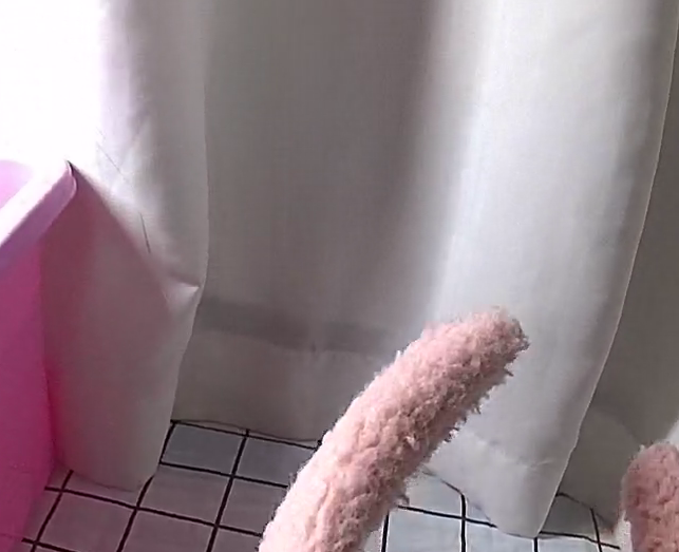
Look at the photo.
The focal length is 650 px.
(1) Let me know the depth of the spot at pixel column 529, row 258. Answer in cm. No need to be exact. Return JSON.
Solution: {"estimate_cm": 27}
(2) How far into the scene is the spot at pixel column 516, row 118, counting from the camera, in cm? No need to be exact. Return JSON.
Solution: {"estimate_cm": 26}
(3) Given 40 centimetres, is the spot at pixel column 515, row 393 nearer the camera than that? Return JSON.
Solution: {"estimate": true}
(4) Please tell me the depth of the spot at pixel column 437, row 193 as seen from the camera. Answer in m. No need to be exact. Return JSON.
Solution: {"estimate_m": 0.32}
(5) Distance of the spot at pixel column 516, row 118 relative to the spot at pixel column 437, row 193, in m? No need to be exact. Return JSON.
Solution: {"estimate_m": 0.07}
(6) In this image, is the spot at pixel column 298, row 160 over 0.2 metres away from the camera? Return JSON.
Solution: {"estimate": true}
